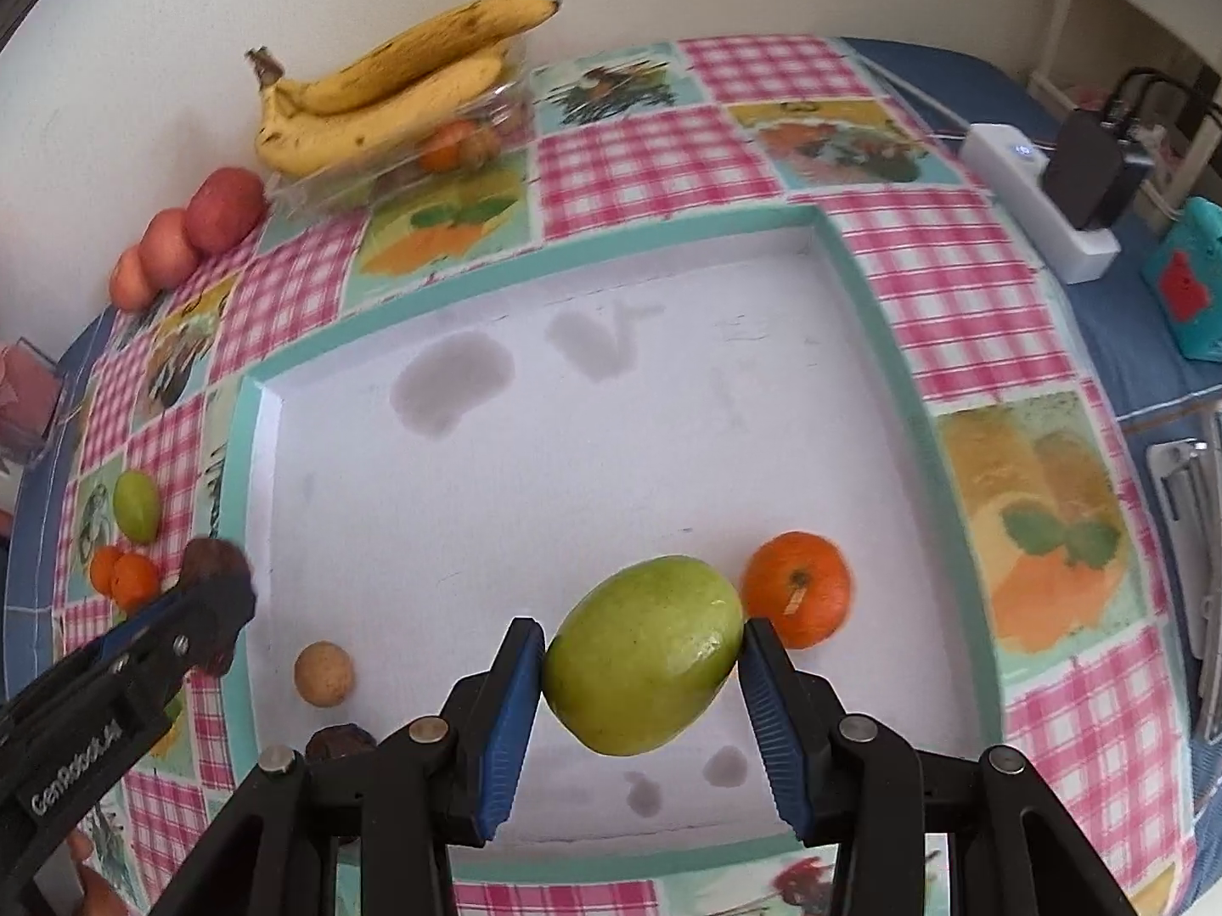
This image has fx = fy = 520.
- Width of the green mango at 636,663 please. Use a full sentence.
- From the image, the width of the green mango at 636,663 is estimated at 2.0 inches.
- Estimate how far from the lens the orange at 796,582 is. Use a full sentence.
- Measured from the camera, the orange at 796,582 is 5.8 inches away.
- In three-dimensional space, how far apart are the orange at 796,582 and the green mango at 636,663? Use a full sentence.
- Measured point to point, the orange at 796,582 and the green mango at 636,663 are 2.5 inches apart.
